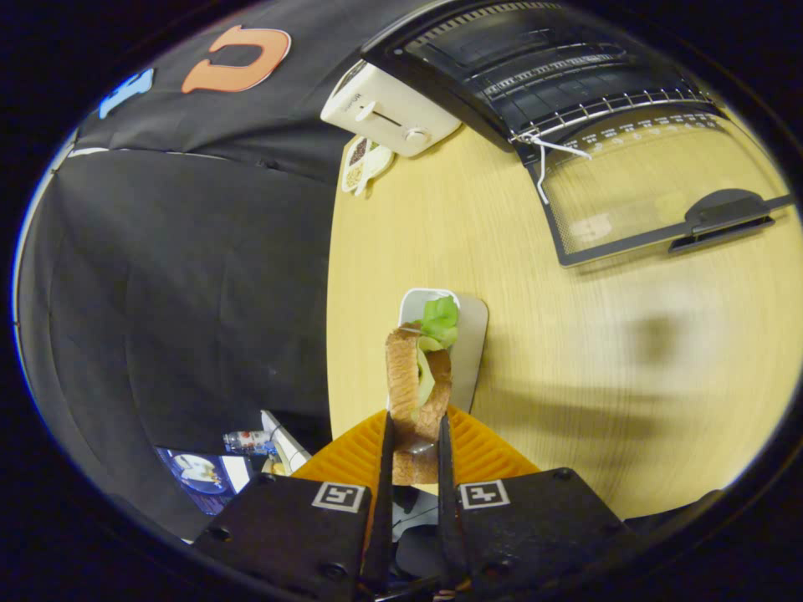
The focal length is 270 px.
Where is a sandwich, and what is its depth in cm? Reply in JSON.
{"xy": [421, 400], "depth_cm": 12.5}
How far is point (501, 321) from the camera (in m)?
0.230
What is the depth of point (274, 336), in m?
0.845
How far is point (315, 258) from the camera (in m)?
0.846
